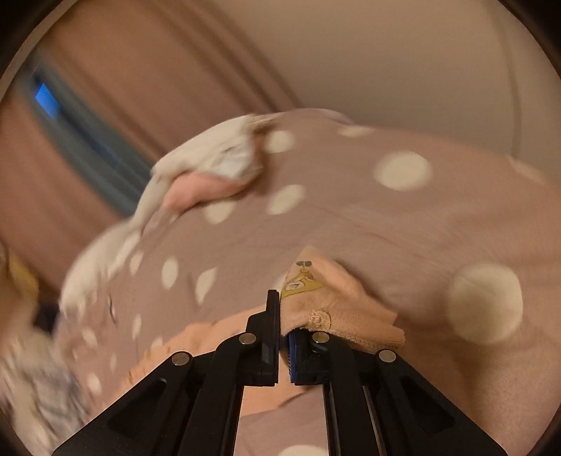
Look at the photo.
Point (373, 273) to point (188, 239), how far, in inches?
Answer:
The distance is about 16.7 in.
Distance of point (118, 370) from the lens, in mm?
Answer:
The camera is 421 mm from point (118, 370).
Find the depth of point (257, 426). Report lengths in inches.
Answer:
It's roughly 6.4 in from the lens.
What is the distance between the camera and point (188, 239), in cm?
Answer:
Close to 48.4 cm.
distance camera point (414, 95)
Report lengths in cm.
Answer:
Depth: 48.8 cm.
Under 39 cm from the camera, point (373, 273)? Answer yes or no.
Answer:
yes
